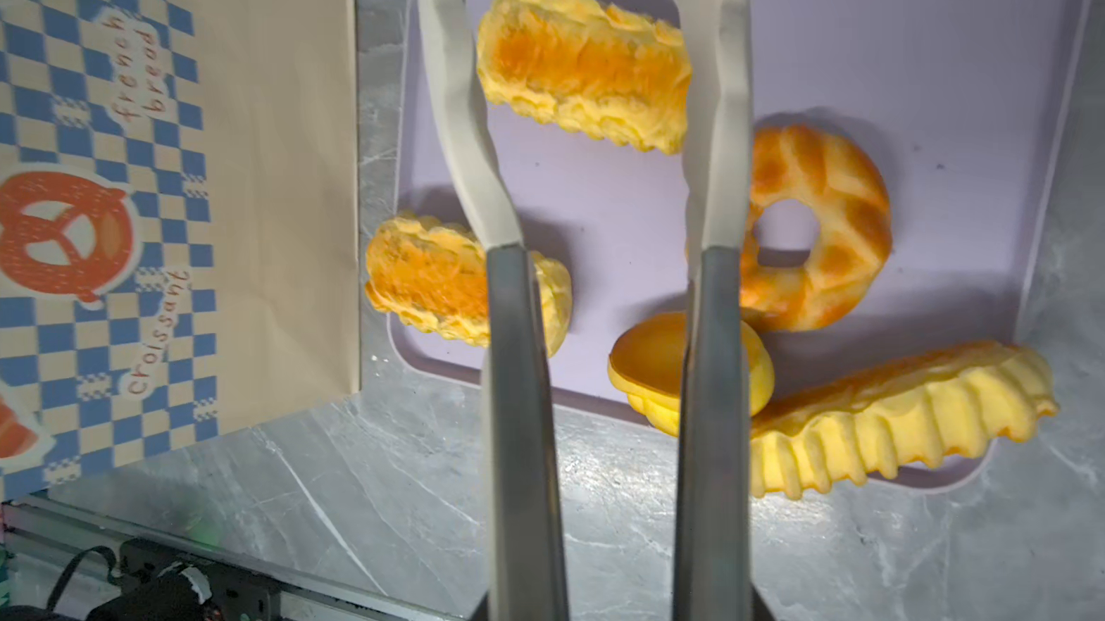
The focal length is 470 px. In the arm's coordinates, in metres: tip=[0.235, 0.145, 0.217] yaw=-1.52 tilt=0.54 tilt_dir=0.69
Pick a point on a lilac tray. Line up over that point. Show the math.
Lilac tray: at (918, 20)
Where the gripper would land: (726, 388)
Gap right in the image: about 0.097 m
Gap up in the image: about 0.185 m
Image right, in the arm's axes = (cos(yaw), sin(yaw)) = (cos(-1.52), sin(-1.52)) = (0.051, -0.999)
Image up, in the arm's axes = (-sin(yaw), cos(yaw)) = (0.999, 0.051)
Move = gap right * image right + gap up * image up = 0.097 * (0.051, -0.999) + 0.185 * (0.999, 0.051) = (0.190, -0.087) m
New position = tip + move = (0.235, 0.145) + (0.190, -0.087) = (0.425, 0.058) m
Length of the move = sqrt(0.190^2 + (-0.087)^2) = 0.209 m
Lined up before moving (within 0.02 m)? 0.209 >= 0.02, so no
